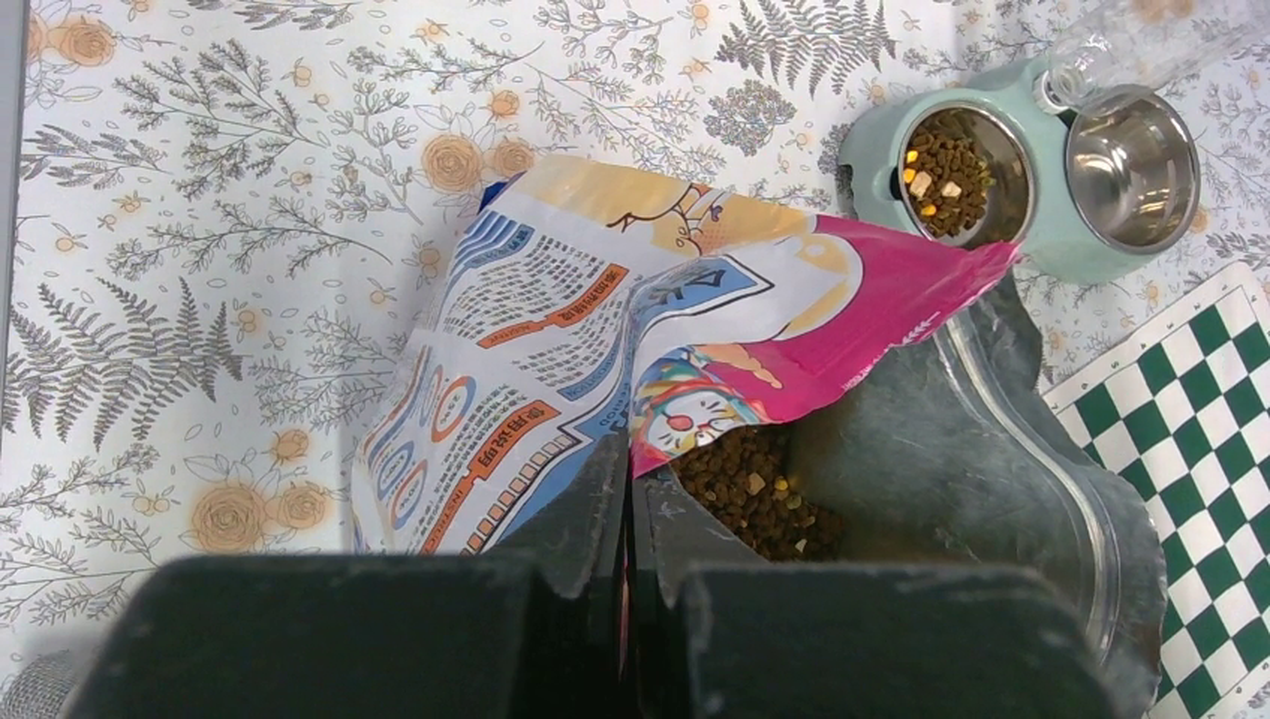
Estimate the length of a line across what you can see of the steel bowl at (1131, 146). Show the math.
Real size ≈ 11.7 cm
Opposite edges: (1115, 111), (1158, 251)
Size in the image = √((1158 - 1115)² + (251 - 111)²) = 146 px
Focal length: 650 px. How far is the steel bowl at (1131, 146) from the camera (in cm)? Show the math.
Depth = focal length · real size / size in the image = 650 · 11.7 / 146 = 52.1 cm
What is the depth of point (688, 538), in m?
0.086
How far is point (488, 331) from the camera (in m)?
0.216
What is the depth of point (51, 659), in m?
0.365
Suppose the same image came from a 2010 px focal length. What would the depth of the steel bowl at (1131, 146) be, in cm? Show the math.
Depth = focal length · real size / size in the image = 2010 · 11.7 / 146 = 161.1 cm
